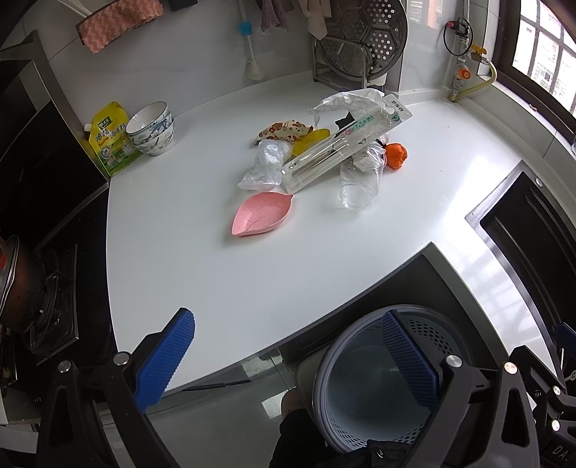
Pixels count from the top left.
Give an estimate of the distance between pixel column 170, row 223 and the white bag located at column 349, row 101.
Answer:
348 millimeters
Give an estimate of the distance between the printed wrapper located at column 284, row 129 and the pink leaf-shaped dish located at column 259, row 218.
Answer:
185 millimeters
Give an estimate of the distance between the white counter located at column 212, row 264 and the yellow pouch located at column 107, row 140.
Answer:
468 millimeters
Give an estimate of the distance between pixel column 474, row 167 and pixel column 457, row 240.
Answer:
228 millimeters
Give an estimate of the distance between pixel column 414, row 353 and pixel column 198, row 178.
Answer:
432 millimeters
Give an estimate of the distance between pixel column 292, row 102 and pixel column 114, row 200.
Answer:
497 millimeters
